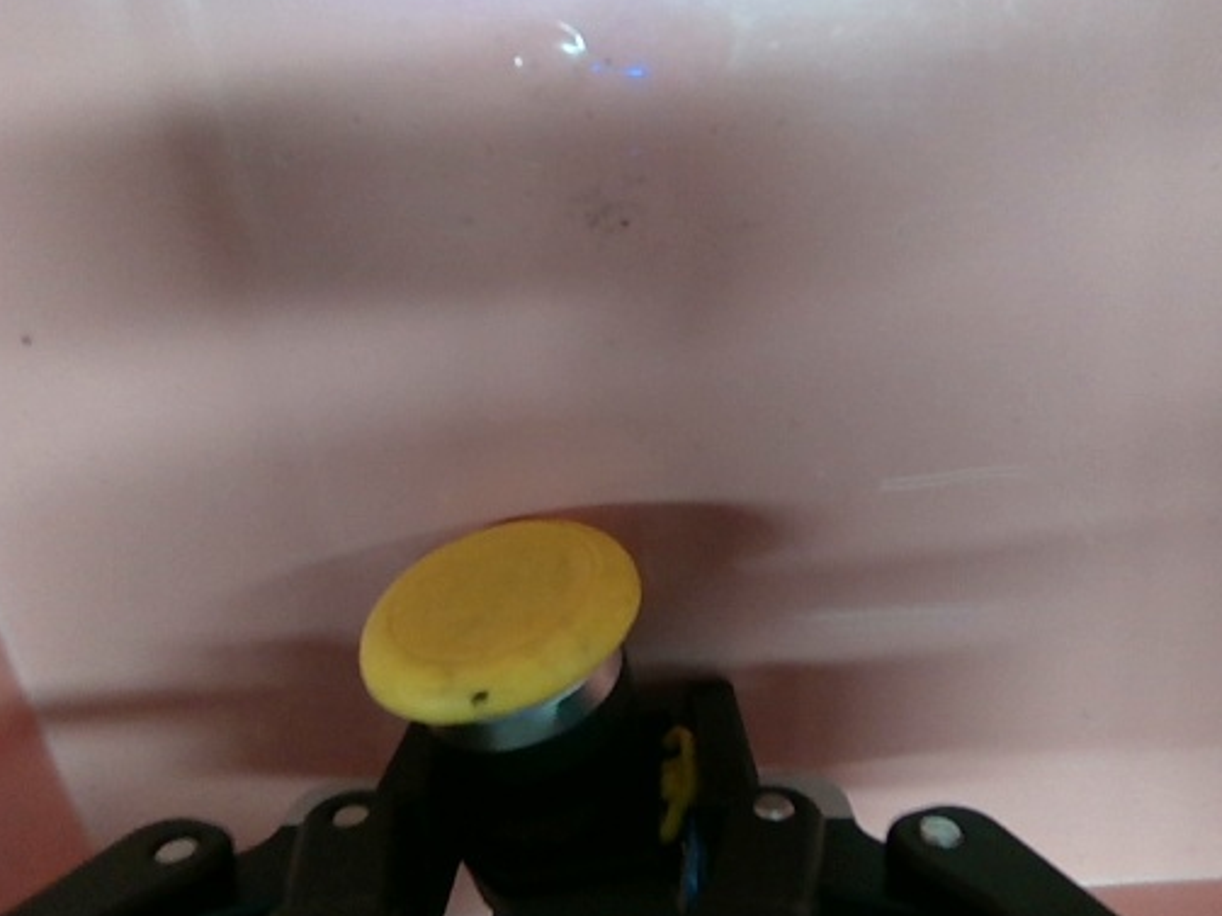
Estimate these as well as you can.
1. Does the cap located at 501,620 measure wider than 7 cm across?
No.
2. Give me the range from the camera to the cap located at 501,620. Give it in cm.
12.8 cm.
